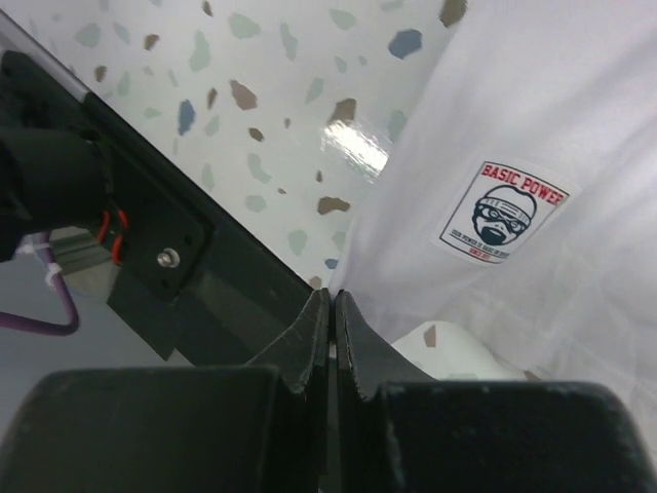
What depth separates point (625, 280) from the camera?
7.19 inches

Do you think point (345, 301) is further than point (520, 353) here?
No

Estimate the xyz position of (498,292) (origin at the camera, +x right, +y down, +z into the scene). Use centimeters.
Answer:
(8.5, 2.1, 21.2)

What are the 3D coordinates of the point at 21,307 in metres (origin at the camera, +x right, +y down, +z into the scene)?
(-0.290, 0.050, 0.366)

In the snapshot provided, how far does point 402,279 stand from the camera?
0.220 m

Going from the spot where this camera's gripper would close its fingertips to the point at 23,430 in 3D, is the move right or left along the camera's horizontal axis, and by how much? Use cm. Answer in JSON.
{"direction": "left", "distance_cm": 2.3}

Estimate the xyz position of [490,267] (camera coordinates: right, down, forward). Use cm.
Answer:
(8.0, 0.8, 20.9)

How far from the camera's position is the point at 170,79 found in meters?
0.244

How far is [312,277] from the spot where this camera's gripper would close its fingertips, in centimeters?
9.3

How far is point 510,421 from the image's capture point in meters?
0.031

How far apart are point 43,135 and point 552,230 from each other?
0.287 m

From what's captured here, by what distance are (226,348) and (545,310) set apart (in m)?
0.199

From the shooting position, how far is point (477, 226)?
0.668ft

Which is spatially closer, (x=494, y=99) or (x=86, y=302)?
(x=494, y=99)

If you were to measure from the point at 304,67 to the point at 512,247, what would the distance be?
0.142 m

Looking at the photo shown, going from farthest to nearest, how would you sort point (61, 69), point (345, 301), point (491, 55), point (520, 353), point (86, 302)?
point (86, 302) > point (61, 69) > point (520, 353) > point (491, 55) > point (345, 301)

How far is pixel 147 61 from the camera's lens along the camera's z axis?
24.7 cm

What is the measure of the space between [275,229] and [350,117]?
0.259 feet

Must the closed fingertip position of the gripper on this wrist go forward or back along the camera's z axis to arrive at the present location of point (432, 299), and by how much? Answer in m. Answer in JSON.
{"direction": "forward", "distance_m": 0.073}

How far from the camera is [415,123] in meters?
0.199

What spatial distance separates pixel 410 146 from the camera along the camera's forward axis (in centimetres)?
20.4

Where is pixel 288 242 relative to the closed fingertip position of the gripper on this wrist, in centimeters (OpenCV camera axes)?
(-2.7, -2.4, 9.2)

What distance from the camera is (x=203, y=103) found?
0.239 m

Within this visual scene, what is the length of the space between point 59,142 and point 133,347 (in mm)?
159

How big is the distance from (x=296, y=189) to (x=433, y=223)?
0.260ft

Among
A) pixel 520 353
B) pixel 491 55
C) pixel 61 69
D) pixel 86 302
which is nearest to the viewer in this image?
pixel 491 55

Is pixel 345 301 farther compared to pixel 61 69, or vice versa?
pixel 61 69
